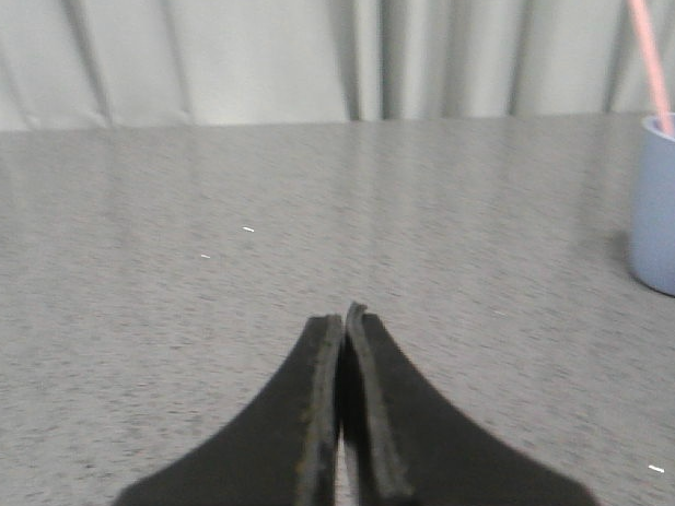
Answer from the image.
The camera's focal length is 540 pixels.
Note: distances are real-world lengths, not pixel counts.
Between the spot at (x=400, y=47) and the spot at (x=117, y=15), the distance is 33.3 cm.
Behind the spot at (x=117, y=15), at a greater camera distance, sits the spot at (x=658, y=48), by 12.5 cm.
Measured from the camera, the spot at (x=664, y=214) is 33.2 cm away.
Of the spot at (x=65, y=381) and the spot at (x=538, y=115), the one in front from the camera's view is the spot at (x=65, y=381).
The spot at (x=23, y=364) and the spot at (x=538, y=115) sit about 64.0 cm from each other.
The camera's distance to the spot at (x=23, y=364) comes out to 30.0 cm.
